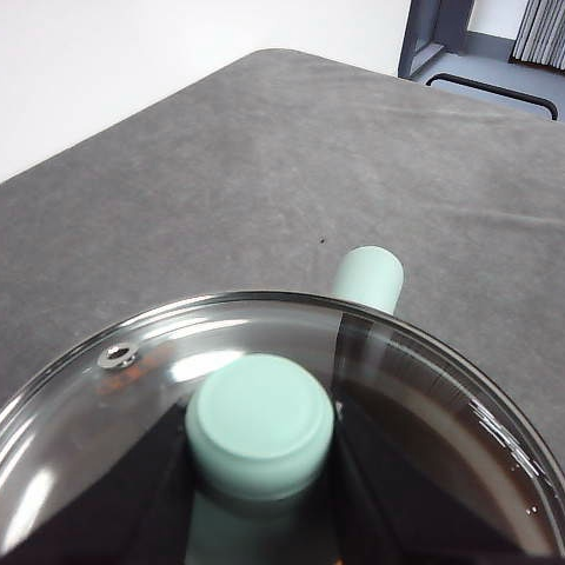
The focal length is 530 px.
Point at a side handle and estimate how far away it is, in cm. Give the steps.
Position in the image: (369, 279)
Edge pixels: (339, 266), (401, 285)
Span in pixels = sqrt((401 - 339)^2 + (285 - 266)^2) = 65 px
Physical span ≈ 3.1 cm
Depth = focal length * physical span / span in pixels = 530 * 3.1 / 65 = 25.3 cm
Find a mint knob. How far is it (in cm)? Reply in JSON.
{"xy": [258, 424], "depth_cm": 10.4}
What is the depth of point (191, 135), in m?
0.596
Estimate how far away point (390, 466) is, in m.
0.087
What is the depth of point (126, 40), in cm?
56.9
